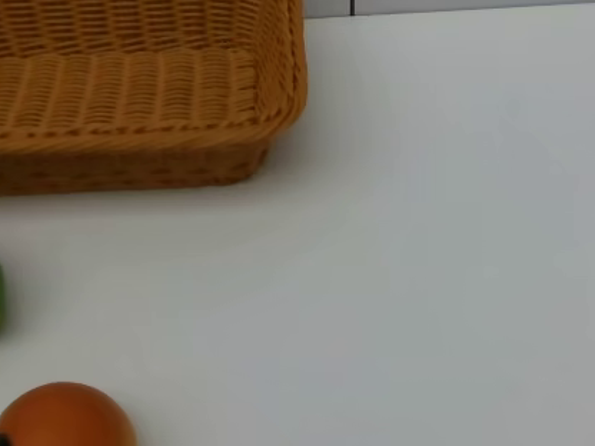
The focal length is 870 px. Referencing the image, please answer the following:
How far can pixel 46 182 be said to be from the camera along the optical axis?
0.54m

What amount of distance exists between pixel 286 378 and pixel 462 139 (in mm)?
220

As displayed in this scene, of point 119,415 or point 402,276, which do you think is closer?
point 119,415

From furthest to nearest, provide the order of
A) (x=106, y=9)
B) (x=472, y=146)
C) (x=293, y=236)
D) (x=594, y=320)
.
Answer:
(x=106, y=9), (x=472, y=146), (x=293, y=236), (x=594, y=320)

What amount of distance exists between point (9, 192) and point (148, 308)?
13.2cm

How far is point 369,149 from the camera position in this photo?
578 mm

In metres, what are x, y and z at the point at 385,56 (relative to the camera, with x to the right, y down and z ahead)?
(0.065, -0.123, 0.649)

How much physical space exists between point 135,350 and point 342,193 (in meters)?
0.17

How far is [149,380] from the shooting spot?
45.5 centimetres

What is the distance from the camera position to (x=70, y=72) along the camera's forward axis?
0.65 metres

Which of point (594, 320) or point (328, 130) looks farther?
point (328, 130)

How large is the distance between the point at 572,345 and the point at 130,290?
24.6 centimetres

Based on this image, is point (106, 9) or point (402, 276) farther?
point (106, 9)

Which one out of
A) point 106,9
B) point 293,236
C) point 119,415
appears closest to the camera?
point 119,415

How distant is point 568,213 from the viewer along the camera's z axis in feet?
1.75

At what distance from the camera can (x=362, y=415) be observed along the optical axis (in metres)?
0.44

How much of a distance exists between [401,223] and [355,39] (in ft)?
0.64

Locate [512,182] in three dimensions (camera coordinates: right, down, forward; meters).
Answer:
(0.136, -0.026, 0.552)

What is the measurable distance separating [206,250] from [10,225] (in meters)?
0.12

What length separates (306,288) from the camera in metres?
0.50

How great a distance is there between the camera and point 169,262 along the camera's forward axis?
1.682ft

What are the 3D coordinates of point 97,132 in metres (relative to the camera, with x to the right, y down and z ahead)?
(-0.112, -0.051, 0.494)

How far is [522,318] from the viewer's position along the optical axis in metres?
0.48
